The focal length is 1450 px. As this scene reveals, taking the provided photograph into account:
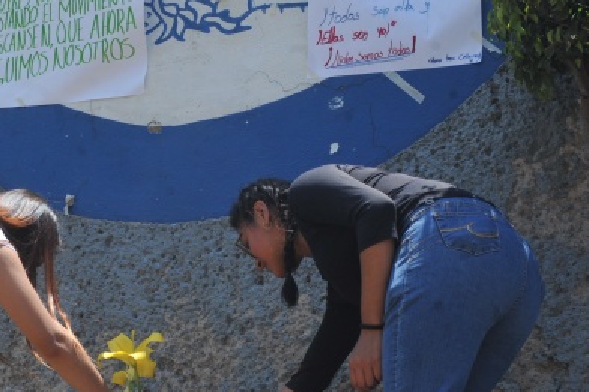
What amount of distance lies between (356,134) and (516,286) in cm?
135

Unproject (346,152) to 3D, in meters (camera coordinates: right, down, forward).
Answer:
(0.17, -0.14, 4.71)

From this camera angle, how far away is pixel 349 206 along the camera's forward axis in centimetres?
344

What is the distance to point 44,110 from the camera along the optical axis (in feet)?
17.4

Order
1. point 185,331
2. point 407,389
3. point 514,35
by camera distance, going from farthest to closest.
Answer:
point 185,331, point 514,35, point 407,389

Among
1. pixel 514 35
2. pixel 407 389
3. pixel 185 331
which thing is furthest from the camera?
pixel 185 331

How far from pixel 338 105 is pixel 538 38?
1070mm

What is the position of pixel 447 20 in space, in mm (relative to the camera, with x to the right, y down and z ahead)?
(476, -551, 4637)

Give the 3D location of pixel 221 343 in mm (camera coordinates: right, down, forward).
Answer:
(-233, 471, 4638)

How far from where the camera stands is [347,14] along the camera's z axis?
4.82m

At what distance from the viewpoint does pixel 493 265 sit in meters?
3.40

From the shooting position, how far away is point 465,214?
3449mm

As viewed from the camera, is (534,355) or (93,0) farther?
(93,0)

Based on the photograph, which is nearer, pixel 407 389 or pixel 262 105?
pixel 407 389

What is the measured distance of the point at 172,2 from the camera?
17.1ft

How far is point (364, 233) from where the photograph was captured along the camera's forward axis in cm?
341

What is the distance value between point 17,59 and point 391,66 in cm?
153

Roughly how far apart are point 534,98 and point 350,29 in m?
0.70

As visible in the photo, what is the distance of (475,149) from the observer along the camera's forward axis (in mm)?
4475

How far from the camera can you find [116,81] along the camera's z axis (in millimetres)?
5220

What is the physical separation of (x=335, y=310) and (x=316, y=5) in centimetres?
139

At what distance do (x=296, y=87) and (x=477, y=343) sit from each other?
1.70m
